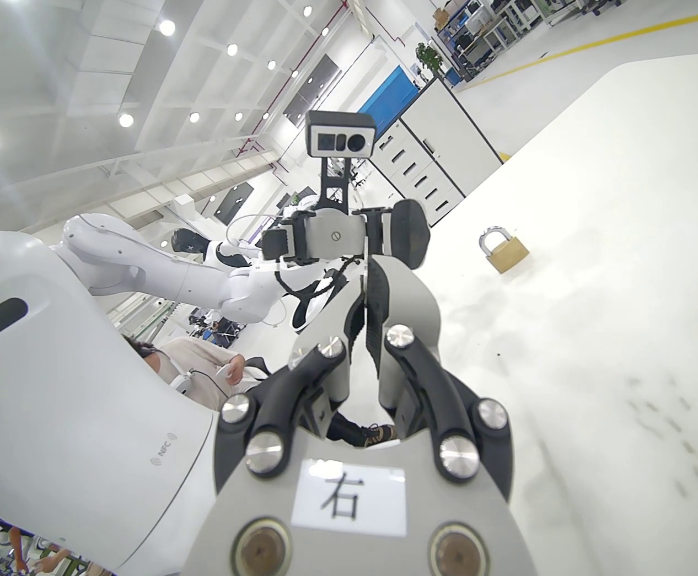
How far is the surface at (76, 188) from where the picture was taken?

322.2 centimetres

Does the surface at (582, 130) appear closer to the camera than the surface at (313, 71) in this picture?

Yes

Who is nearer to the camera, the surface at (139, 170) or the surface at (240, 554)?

The surface at (240, 554)

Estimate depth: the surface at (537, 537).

16.1 centimetres

